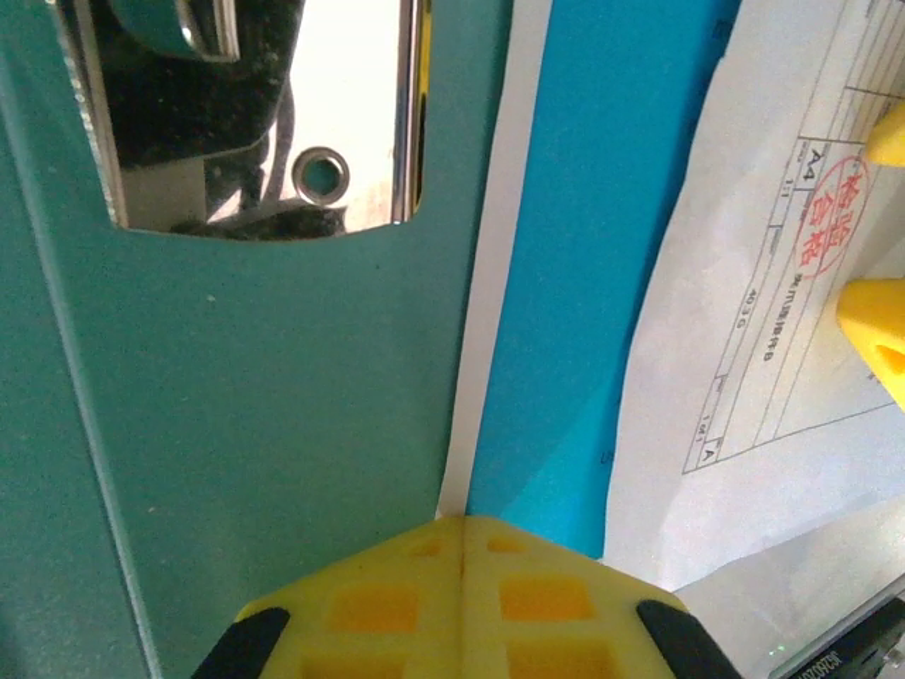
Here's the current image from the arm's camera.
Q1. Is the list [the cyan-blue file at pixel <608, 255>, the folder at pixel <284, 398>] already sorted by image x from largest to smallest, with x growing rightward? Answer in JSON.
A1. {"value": "yes"}

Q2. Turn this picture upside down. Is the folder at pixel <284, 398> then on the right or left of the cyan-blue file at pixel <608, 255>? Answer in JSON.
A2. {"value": "right"}

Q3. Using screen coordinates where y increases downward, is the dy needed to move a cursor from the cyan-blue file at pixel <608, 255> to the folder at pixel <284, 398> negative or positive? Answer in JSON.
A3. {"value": "positive"}

